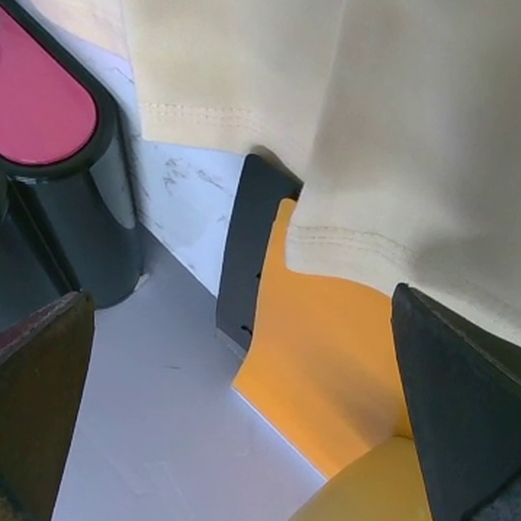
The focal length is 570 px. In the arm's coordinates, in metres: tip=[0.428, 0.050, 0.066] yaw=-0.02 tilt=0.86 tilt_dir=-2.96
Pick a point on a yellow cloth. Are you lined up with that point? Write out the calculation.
Yellow cloth: at (463, 54)
Going straight down, the gripper lands at: (314, 237)
Offset right in the picture ≈ 0.012 m
Offset up in the picture ≈ 0.061 m
Picture right, in the arm's axes = (cos(yaw), sin(yaw)) = (cos(-0.02), sin(-0.02)) = (1.000, -0.020)
Picture up, in the arm's axes = (-sin(yaw), cos(yaw)) = (0.020, 1.000)
Move = offset right × picture right + offset up × picture up = 0.012 × (1.000, -0.020) + 0.061 × (0.020, 1.000) = (0.013, 0.061) m
Goal = tip + move = (0.428, 0.050) + (0.013, 0.061) = (0.441, 0.111) m
Length of the move = √(0.013² + 0.061²) = 0.062 m
Lined up (within 0.02 m)? 0.062 ≥ 0.02, so no
